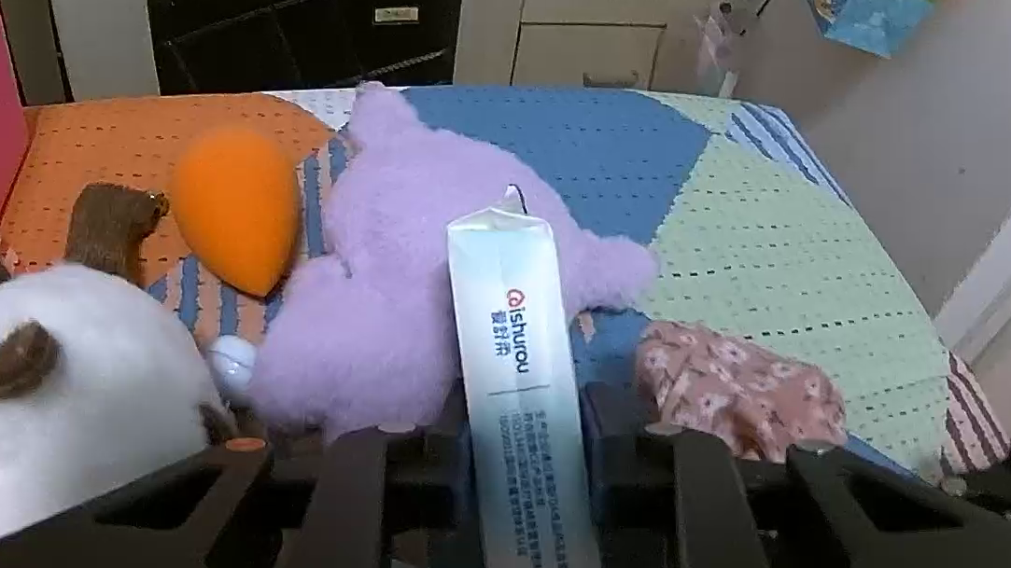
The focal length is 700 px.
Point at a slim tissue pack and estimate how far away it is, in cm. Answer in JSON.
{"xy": [516, 380], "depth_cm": 12.9}
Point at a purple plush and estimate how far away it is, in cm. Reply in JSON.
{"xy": [404, 257], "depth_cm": 16.9}
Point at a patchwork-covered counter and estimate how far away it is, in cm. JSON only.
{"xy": [778, 257], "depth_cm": 24.9}
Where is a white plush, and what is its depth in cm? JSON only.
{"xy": [59, 398], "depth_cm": 9.2}
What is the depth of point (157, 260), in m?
0.199
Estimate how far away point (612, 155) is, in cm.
27.6
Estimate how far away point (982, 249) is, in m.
0.624
